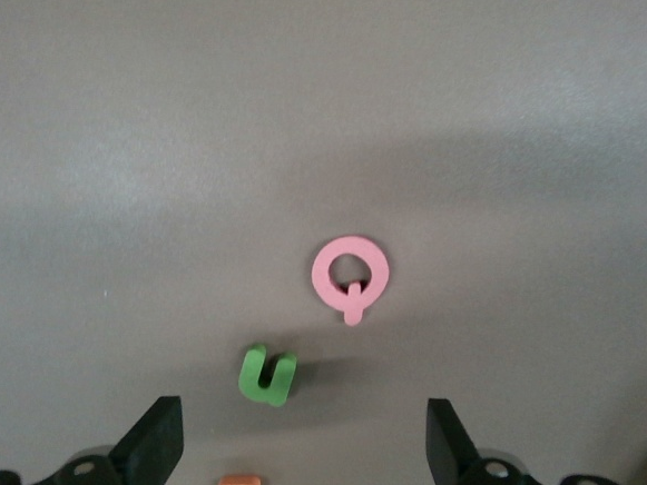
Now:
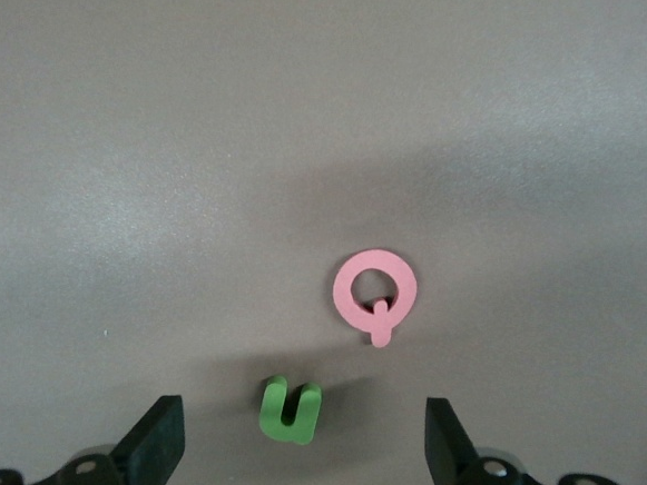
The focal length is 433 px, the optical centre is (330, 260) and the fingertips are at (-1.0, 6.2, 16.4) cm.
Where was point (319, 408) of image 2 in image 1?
[293, 375]
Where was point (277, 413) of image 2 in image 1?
[255, 377]
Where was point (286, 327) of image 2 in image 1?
[268, 301]
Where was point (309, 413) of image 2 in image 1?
[283, 379]
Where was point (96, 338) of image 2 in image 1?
[97, 298]
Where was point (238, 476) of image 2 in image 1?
[217, 429]
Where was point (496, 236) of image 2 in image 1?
[468, 231]
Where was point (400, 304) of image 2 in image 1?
[373, 287]
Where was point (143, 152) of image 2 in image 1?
[145, 131]
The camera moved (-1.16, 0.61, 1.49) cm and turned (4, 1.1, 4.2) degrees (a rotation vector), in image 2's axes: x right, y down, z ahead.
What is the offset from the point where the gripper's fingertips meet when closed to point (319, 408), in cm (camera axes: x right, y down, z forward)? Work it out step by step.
Same point in image 1: (293, 375)
Lens distortion: small
Corrected for the turn = (293, 375) rotated by (-4, -1.1, -4.2) degrees = (294, 411)
Shift in x = 294 - 319 = -25 px
Pixels from centre = 294 - 330 = -36 px
Depth = (focal length · move right - pixels from centre · move ahead) / shift = (433 · (-1.16) - (-36) · 1.49) / (-25) = (-502.28 - (-53.64)) / (-25) = -448.64 / (-25) = 17.9 cm
Right of the camera = (x - centre x) · depth / focal length = (319 - 330) · 17.9 / 433 = -0.5 cm
Down from the camera = (y - centre y) · depth / focal length = (408 - 260) · 17.9 / 433 = 6.1 cm
Offset = (right, down, depth) - fingertips = (-0.5, 6.1, 17.9) - (-1.0, 6.2, 16.4) = (0.5, -0.1, 1.5) cm
Between the fingers? maybe
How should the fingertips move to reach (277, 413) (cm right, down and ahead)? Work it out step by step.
Same point in image 1: (255, 377)
Lens distortion: small
Corrected for the turn = (255, 377) rotated by (-4, -1.1, -4.2) degrees = (255, 416)
Shift in x = 255 - 277 = -22 px
Pixels from centre = 255 - 330 = -75 px
Depth = (focal length · move right - pixels from centre · move ahead) / shift = (433 · (-1.16) - (-75) · 1.49) / (-22) = (-502.28 - (-111.75)) / (-22) = -390.53 / (-22) = 17.8 cm
Right of the camera = (x - centre x) · depth / focal length = (277 - 330) · 17.8 / 433 = -2.2 cm
Down from the camera = (y - centre y) · depth / focal length = (413 - 260) · 17.8 / 433 = 6.3 cm
Offset = (right, down, depth) - fingertips = (-2.2, 6.3, 17.8) - (-1.0, 6.2, 16.4) = (-1.2, 0.1, 1.4) cm
Between the fingers? maybe
